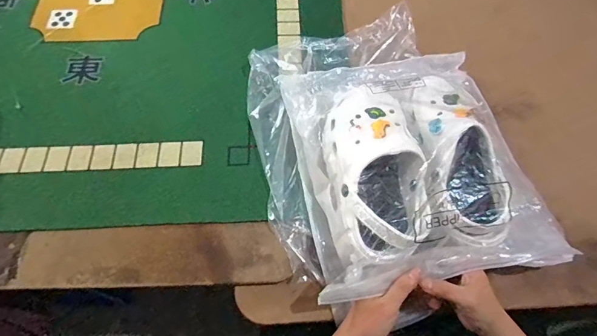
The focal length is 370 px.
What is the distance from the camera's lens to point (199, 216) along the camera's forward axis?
1.612ft

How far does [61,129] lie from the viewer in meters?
0.548

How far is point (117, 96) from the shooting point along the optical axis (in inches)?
22.55

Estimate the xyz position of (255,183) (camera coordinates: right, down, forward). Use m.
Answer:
(-0.058, 0.022, 0.511)

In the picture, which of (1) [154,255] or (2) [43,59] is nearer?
(1) [154,255]

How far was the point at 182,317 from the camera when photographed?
100.8cm

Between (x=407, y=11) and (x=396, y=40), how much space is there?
0.161 ft

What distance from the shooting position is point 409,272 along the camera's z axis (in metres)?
0.401

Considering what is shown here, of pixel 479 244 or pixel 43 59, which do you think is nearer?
pixel 479 244

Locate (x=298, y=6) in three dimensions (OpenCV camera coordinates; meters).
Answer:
(0.001, -0.282, 0.649)

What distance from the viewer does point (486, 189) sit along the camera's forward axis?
38.9 cm

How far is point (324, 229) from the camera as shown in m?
0.485

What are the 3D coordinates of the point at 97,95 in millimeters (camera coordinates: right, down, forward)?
(-303, -109, 574)

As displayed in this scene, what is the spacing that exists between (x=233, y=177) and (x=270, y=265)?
13.2 centimetres

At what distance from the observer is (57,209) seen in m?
0.498

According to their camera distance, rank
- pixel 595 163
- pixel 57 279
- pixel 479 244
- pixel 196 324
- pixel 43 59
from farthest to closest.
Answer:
pixel 196 324, pixel 43 59, pixel 595 163, pixel 57 279, pixel 479 244

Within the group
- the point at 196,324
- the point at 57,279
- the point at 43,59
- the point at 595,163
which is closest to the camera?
the point at 57,279

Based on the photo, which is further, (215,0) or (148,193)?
(215,0)

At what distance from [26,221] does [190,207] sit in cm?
20.6

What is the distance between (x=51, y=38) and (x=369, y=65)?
518mm

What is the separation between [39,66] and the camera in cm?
59.6

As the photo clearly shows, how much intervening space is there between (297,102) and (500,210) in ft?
0.924

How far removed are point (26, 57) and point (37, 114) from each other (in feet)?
0.373
